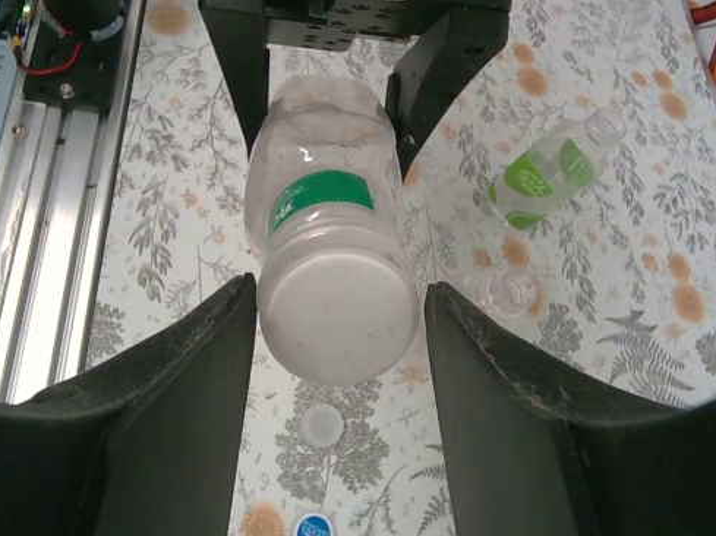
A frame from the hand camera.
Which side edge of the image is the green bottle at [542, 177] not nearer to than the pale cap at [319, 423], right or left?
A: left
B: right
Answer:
A
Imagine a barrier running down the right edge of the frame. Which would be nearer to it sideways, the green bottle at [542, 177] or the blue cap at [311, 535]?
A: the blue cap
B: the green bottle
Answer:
B
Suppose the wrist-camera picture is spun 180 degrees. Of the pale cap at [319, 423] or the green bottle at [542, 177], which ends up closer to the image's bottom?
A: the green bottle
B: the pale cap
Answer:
A
